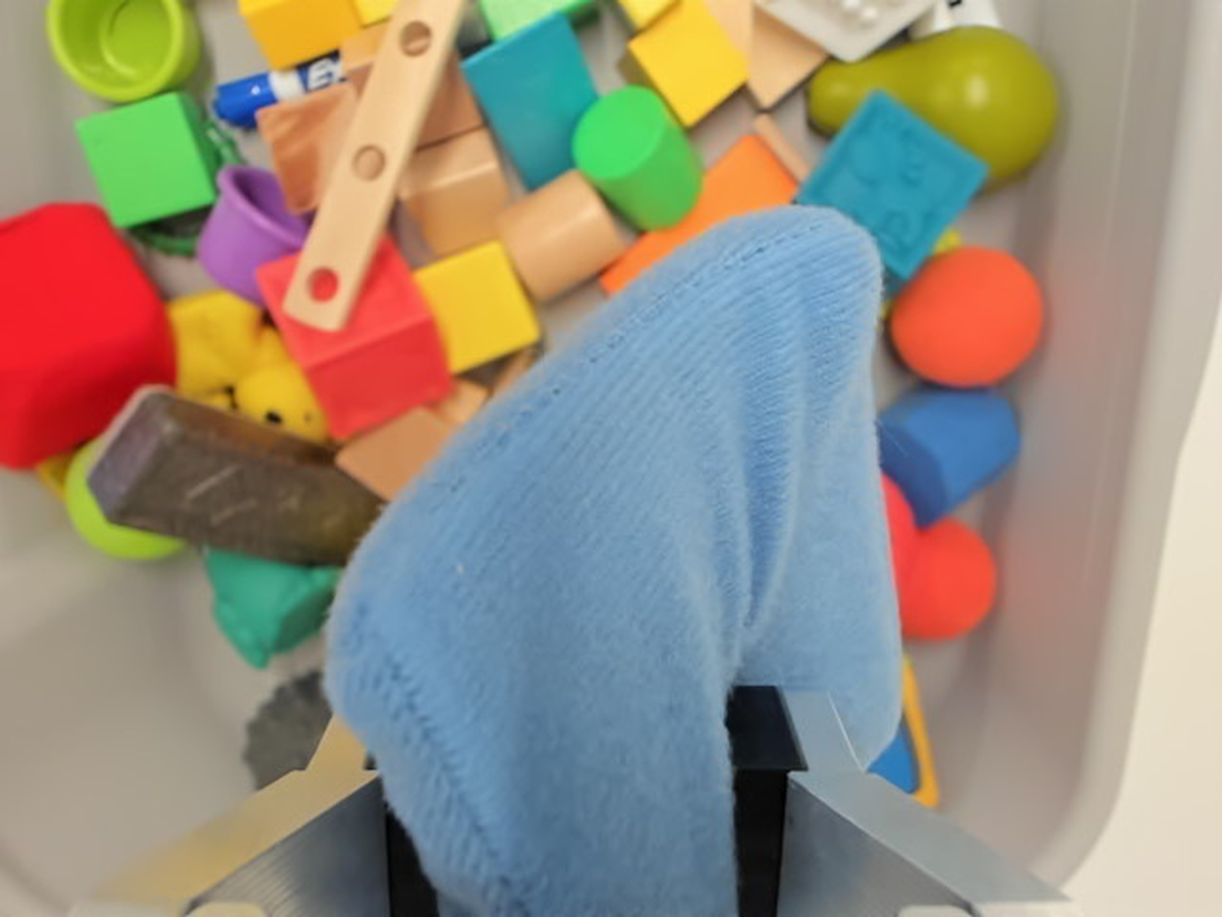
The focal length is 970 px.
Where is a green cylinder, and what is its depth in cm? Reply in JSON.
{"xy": [634, 153], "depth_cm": 38.9}
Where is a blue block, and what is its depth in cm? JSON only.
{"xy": [888, 170], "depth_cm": 37.2}
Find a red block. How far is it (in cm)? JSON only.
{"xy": [86, 339], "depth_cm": 39.4}
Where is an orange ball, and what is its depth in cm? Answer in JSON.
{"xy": [969, 314], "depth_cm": 39.7}
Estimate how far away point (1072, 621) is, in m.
0.410
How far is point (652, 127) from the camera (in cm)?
38.8
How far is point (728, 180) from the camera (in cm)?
42.4
